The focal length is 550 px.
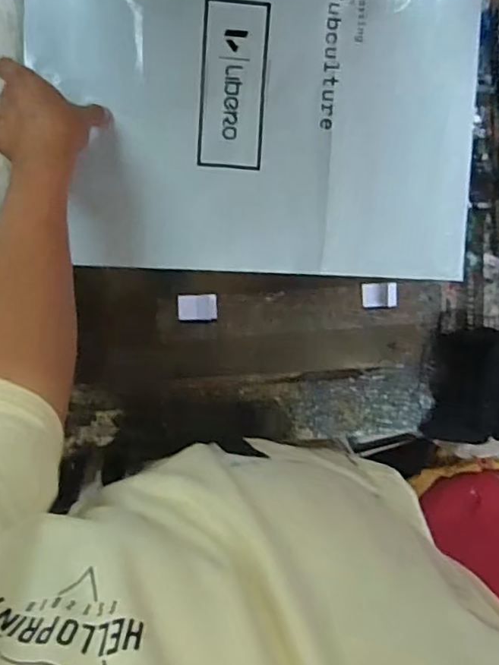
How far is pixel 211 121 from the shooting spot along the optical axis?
1.954 feet

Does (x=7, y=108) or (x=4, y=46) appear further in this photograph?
(x=4, y=46)

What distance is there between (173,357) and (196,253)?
0.122 meters

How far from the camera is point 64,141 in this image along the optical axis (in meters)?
0.468

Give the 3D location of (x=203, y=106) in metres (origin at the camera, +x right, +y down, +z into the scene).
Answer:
(-0.051, -0.251, 0.592)

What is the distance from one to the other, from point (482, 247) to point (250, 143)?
30.3 cm

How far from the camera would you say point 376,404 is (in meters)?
0.669

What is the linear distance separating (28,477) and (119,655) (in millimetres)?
150

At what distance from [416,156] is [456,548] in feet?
1.968

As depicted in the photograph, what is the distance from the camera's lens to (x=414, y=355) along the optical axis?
2.207ft

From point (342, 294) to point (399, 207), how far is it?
0.118 metres

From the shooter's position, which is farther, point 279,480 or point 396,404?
point 396,404

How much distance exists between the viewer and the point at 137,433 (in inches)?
24.76

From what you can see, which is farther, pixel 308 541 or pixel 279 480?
pixel 279 480

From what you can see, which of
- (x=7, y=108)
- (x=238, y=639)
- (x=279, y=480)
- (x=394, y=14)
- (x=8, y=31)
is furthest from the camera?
(x=394, y=14)

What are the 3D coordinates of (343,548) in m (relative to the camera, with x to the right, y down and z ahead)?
(0.053, 0.125, 0.329)

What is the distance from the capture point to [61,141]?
46.5cm

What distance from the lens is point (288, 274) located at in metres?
0.628

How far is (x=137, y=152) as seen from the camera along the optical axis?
585 millimetres

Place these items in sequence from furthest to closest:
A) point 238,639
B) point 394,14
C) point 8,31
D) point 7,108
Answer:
point 394,14
point 8,31
point 7,108
point 238,639

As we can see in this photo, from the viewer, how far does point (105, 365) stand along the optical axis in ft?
1.985

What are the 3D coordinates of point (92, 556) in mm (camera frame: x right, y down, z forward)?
(-77, 109, 265)

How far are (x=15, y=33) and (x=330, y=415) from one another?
0.553 meters
